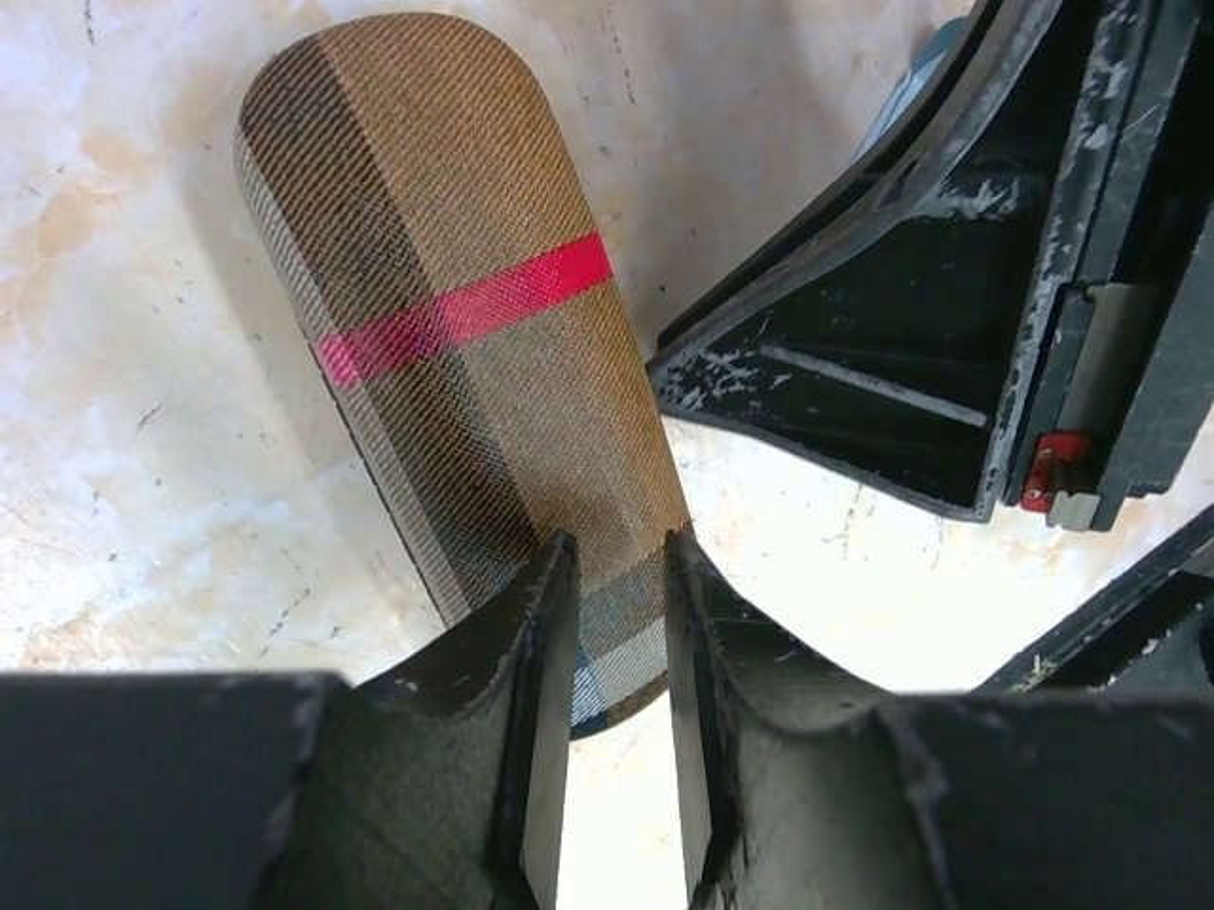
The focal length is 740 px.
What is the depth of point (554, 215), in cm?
14.3
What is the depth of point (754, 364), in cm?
15.3
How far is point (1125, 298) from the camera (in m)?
0.109
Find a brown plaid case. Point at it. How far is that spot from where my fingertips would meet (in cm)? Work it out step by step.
Where the fingertips would meet: pixel (621, 551), depth ≈ 14.9 cm
Brown plaid case: pixel (414, 198), depth ≈ 12.9 cm
Ahead = object depth - fingertip depth = 12.9 - 14.9 = -2.0 cm
Right of the fingertips ≈ -3.6 cm
Down from the fingertips ≈ -6.4 cm
Total distance = √(ahead² + right² + down²) = √((-2.0)² + (-3.6)² + (-6.4)²) = 7.6 cm
